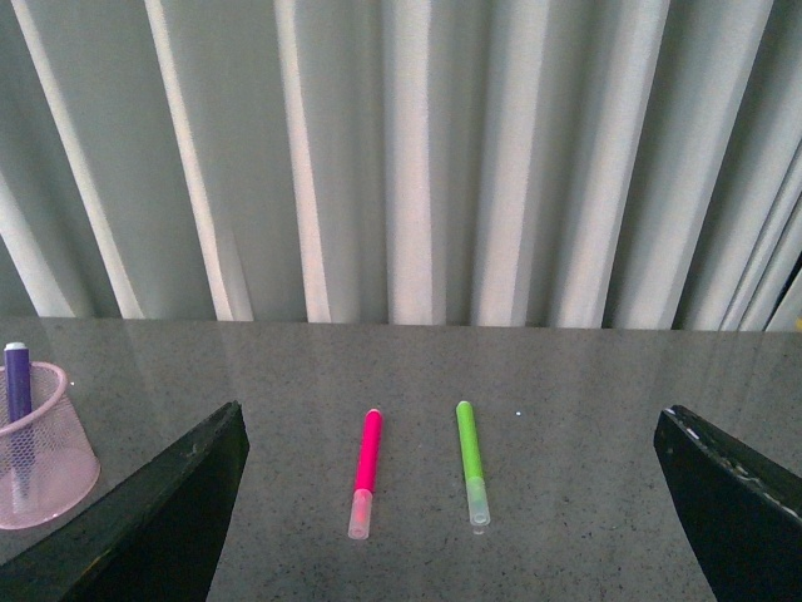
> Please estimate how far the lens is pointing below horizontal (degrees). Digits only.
28
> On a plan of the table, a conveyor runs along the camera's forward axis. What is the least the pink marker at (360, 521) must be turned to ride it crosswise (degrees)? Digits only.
87
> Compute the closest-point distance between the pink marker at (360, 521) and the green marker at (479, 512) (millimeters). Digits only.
72
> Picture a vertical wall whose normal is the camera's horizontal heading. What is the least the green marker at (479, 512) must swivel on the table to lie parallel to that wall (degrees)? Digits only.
89
